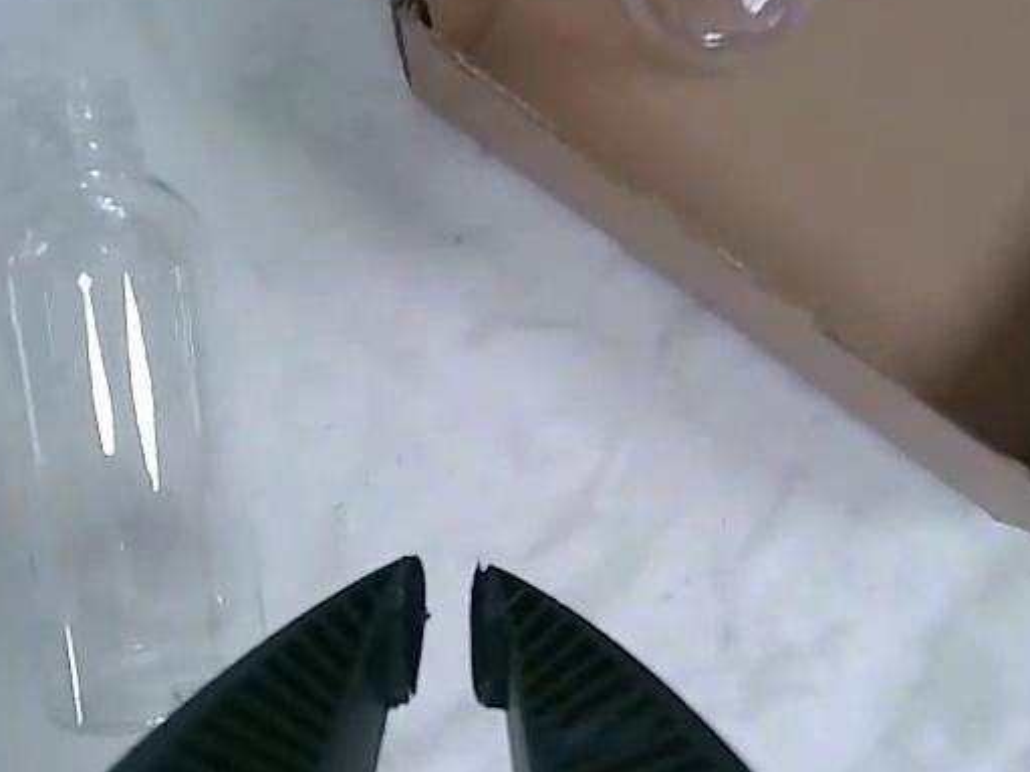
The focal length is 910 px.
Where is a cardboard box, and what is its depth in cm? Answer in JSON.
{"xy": [877, 196], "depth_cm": 18.8}
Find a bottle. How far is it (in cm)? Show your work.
Position in the image: (93, 250)
Opposite edges: (79, 78), (120, 730)
Size in the image = sqrt((120 - 79)**2 + (730 - 78)**2) = 653 px
Real size ~ 13.4 cm
Distance from the camera = focal length * real size / size in the image = 910 * 13.4 / 653 = 18.7 cm
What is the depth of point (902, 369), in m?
0.19
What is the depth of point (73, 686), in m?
0.20
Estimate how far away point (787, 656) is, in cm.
20.0
